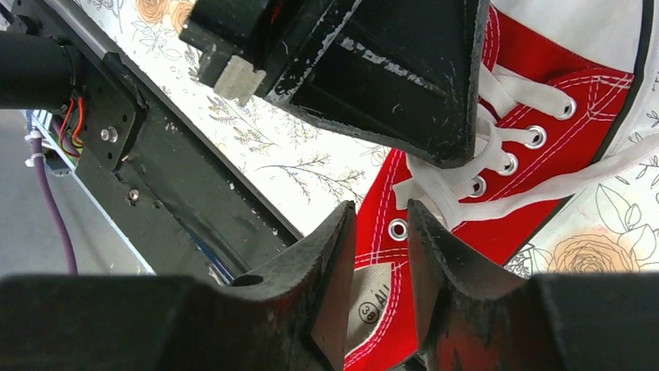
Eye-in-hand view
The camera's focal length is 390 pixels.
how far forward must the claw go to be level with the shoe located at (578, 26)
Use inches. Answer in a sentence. The approach-axis offset between the TCP and the shoe located at (578, 26) is 2.0 inches.
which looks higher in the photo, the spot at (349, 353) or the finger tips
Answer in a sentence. In the photo, the finger tips appear higher than the spot at (349, 353).
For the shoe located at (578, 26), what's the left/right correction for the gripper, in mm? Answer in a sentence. Lining my fingers up with the shoe located at (578, 26) takes a sideways move of 75 millimetres right.
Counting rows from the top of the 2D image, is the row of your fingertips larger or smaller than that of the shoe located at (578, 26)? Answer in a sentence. The row number is larger for the fingertips.
